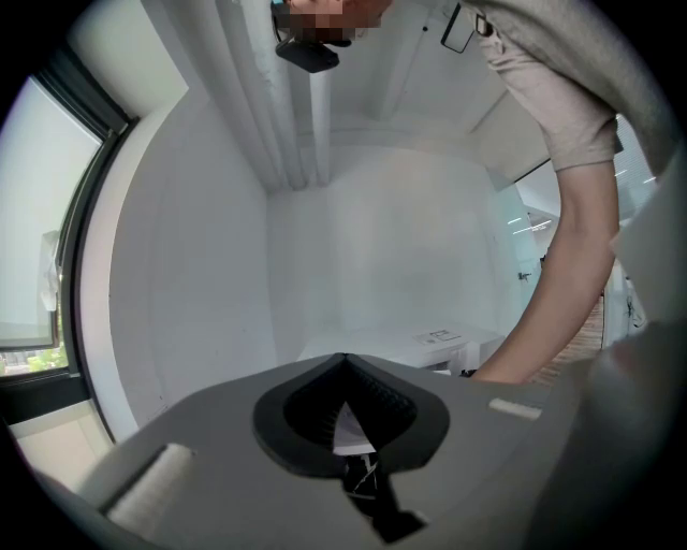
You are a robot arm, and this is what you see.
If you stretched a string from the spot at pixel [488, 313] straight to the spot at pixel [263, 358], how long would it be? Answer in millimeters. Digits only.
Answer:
1852
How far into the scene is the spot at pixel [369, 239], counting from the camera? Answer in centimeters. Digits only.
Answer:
116.0
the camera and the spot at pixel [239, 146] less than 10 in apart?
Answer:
nope
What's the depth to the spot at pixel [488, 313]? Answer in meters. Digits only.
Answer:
1.187
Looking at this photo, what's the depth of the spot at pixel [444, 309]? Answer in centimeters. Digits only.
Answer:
115.3
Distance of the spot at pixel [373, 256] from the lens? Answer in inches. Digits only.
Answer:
45.2
